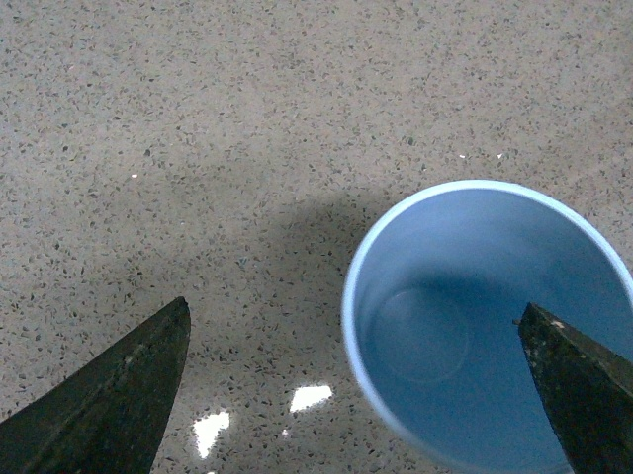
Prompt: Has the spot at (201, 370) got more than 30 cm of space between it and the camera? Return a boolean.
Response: false

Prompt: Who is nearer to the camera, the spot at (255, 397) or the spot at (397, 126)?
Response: the spot at (255, 397)

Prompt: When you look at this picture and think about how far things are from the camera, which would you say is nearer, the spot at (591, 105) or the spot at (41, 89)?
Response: the spot at (41, 89)

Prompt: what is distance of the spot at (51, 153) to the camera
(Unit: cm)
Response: 20 cm

